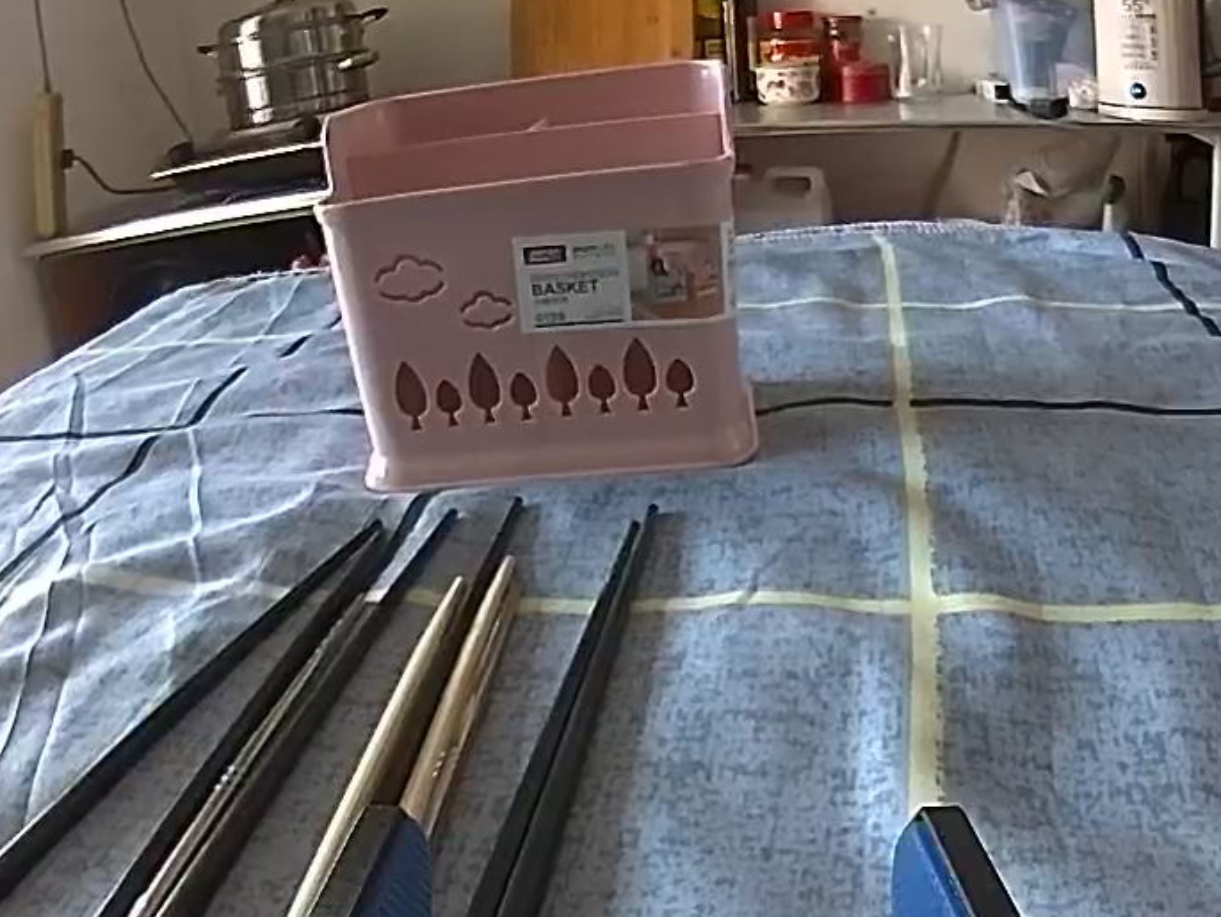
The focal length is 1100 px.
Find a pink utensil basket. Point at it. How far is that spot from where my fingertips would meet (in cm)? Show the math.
Where the fingertips would meet: pixel (662, 863), depth ≈ 12.9 cm
Pink utensil basket: pixel (527, 244), depth ≈ 36.0 cm
Ahead = object depth - fingertip depth = 36.0 - 12.9 = 23.1 cm
Right of the fingertips ≈ -4.4 cm
Down from the fingertips ≈ -14.4 cm
Distance = √(ahead² + right² + down²) = √(23.1² + (-4.4)² + (-14.4)²) = 27.6 cm
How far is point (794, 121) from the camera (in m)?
1.290
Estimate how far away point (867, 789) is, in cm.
22.8
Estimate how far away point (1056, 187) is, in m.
1.499
